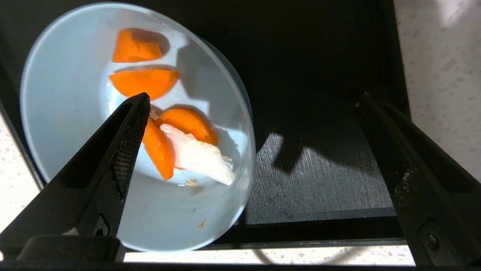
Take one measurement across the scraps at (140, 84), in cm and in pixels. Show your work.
Real span ≈ 3.3 cm
Endpoints: (112, 84), (174, 84)
Apparent span = 174 - 112 = 62 px
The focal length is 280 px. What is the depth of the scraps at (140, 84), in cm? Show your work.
Depth = focal length · real span / apparent span = 280 · 3.3 / 62 = 14.9 cm
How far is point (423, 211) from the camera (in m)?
0.08
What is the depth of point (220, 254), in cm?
20.0
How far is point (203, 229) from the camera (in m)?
0.13
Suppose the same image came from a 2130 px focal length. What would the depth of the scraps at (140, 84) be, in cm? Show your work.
Depth = focal length · real span / apparent span = 2130 · 3.3 / 62 = 113.4 cm
